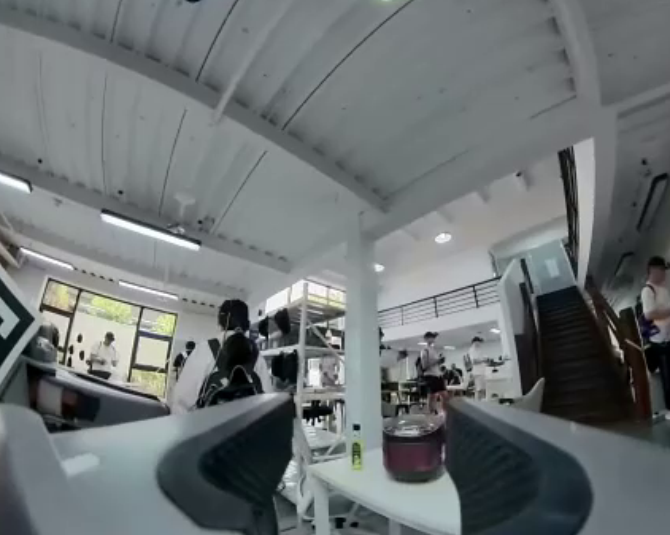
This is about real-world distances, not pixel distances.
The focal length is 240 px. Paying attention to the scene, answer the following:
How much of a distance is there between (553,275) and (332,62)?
6404mm

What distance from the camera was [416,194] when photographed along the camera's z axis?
6.658 ft

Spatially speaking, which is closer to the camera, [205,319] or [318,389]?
[318,389]

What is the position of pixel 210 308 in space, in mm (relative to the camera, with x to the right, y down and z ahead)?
(-3053, 970, 5538)

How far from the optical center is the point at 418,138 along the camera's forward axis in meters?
1.709

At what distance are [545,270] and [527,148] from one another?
5156 millimetres

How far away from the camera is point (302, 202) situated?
251.1cm

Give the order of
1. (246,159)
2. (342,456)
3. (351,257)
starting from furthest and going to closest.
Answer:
(351,257) → (246,159) → (342,456)

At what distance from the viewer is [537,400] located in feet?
3.755

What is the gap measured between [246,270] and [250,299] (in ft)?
3.067

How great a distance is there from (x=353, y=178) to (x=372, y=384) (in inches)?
72.81

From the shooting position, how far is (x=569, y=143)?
1.170 meters

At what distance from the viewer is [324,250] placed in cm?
298.9

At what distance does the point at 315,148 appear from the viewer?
1879 mm

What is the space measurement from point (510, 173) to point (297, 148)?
1.707 meters

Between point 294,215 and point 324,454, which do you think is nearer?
point 324,454

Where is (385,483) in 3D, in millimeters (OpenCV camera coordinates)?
(161, 800, 676)

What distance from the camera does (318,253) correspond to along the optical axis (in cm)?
309.5

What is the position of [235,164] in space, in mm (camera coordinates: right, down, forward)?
(-919, -941, 2068)

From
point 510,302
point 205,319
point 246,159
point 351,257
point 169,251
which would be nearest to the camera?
point 246,159

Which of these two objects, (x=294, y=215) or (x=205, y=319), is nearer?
(x=294, y=215)

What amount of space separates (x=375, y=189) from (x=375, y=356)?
1.591 metres

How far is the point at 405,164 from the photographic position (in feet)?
6.404
